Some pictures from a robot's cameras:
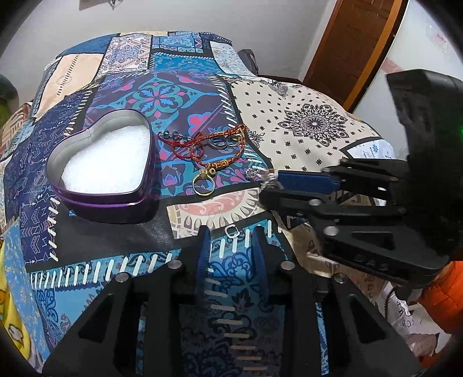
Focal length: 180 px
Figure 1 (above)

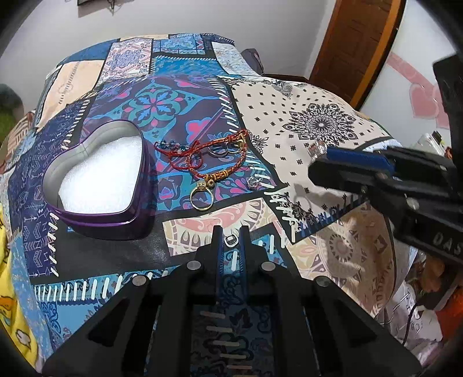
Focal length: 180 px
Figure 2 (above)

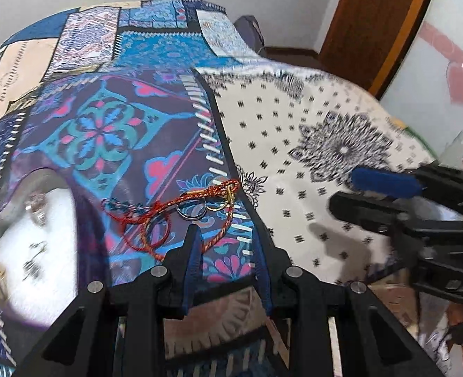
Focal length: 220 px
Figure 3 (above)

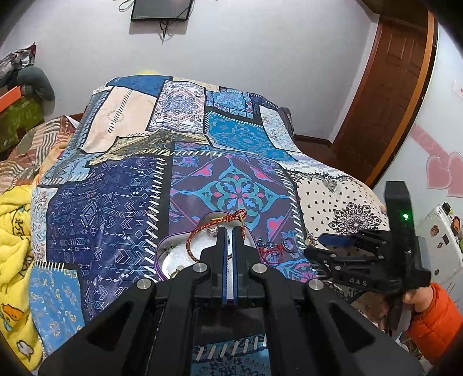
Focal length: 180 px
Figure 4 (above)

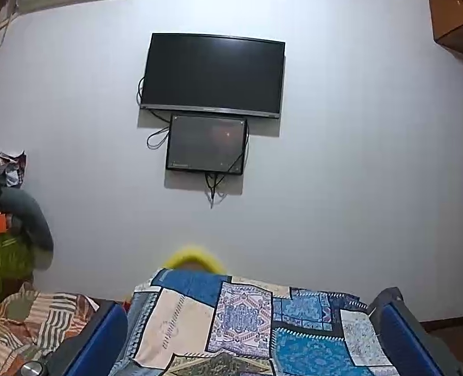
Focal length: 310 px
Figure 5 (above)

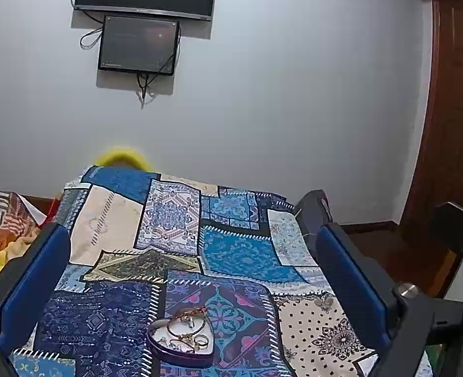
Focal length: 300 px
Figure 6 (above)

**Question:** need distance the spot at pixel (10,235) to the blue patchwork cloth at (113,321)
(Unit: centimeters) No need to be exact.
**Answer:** Straight-line distance, the spot at pixel (10,235) to the blue patchwork cloth at (113,321): 70 centimeters.

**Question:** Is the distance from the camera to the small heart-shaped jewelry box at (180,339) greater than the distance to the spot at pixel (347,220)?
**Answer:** No.

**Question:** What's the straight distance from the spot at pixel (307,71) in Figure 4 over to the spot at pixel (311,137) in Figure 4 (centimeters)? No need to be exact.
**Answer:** Measured in 3D, the distance from the spot at pixel (307,71) in Figure 4 to the spot at pixel (311,137) in Figure 4 is 84 centimeters.

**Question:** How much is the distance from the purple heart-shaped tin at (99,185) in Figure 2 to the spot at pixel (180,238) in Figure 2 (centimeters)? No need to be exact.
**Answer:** The spot at pixel (180,238) in Figure 2 lies at a distance from the purple heart-shaped tin at (99,185) in Figure 2 of about 7 centimeters.

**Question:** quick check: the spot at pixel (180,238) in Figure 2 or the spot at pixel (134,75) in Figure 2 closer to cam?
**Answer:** Between the spot at pixel (134,75) in Figure 2 and the spot at pixel (180,238) in Figure 2, the nearer to the camera turns out to be the spot at pixel (180,238) in Figure 2.

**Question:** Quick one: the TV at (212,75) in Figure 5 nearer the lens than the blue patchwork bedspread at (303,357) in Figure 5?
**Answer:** No.

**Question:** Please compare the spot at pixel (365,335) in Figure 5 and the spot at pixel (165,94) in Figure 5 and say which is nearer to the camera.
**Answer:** Comparing how far the spot at pixel (365,335) in Figure 5 and the spot at pixel (165,94) in Figure 5 are from the camera, the nearer is the spot at pixel (365,335) in Figure 5.

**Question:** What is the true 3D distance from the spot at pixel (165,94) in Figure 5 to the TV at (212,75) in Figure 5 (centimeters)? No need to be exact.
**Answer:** Measured in 3D, the distance from the spot at pixel (165,94) in Figure 5 to the TV at (212,75) in Figure 5 is 26 centimeters.

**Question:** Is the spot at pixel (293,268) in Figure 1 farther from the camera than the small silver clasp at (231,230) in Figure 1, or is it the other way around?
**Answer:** Of the two, the spot at pixel (293,268) in Figure 1 and the small silver clasp at (231,230) in Figure 1, the farther is the small silver clasp at (231,230) in Figure 1.

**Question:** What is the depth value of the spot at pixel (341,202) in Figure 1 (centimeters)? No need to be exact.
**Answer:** The z-distance from the camera to the spot at pixel (341,202) in Figure 1 is 18 centimeters.

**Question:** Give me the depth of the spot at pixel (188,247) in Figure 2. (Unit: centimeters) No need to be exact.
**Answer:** The spot at pixel (188,247) in Figure 2 has a depth from the camera of 11 centimeters.

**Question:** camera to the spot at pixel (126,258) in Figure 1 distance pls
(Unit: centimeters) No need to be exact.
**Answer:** The range from the camera to the spot at pixel (126,258) in Figure 1 is 9 centimeters.

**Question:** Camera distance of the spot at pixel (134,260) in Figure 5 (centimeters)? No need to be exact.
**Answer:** From where the picture was taken, the spot at pixel (134,260) in Figure 5 is about 167 centimeters away.

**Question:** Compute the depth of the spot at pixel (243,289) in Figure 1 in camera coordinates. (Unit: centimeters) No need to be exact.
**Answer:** The camera sees the spot at pixel (243,289) in Figure 1 at a depth of 10 centimeters.

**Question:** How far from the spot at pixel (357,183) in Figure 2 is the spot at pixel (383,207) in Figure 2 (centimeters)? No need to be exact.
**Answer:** The spot at pixel (383,207) in Figure 2 and the spot at pixel (357,183) in Figure 2 are 2 centimeters apart.

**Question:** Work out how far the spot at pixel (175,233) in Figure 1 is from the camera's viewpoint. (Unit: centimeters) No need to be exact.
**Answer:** The distance from the camera to the spot at pixel (175,233) in Figure 1 is 12 centimeters.

